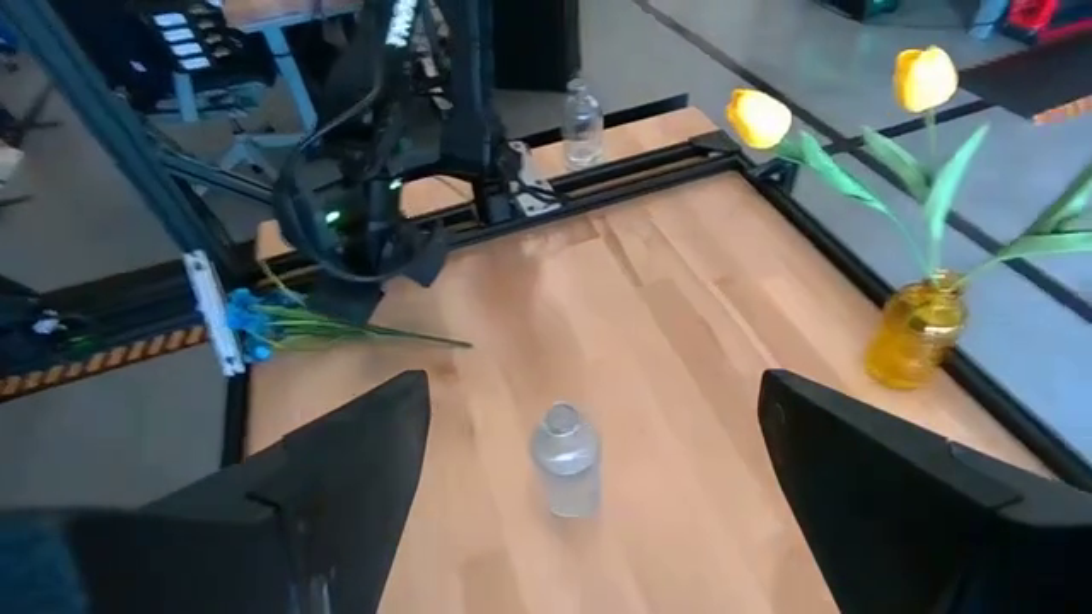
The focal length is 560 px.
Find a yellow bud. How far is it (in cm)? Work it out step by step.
Pixel: (760, 118)
Opposite edges: (729, 105), (785, 134)
Apparent span = sqrt((785 - 729)^2 + (134 - 105)^2) = 63 px
Real span: about 4.6 cm
Distance from the camera = focal length * real span / apparent span = 560 * 4.6 / 63 = 40.9 cm
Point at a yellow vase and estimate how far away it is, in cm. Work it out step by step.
Pixel: (923, 323)
Opposite edges: (881, 382), (953, 274)
Apparent span = sqrt((953 - 881)^2 + (382 - 274)^2) = 130 px
Real span: about 12.8 cm
Distance from the camera = focal length * real span / apparent span = 560 * 12.8 / 130 = 55.1 cm
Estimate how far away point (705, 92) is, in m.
2.71
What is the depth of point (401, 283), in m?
0.75
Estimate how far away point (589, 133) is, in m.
0.85
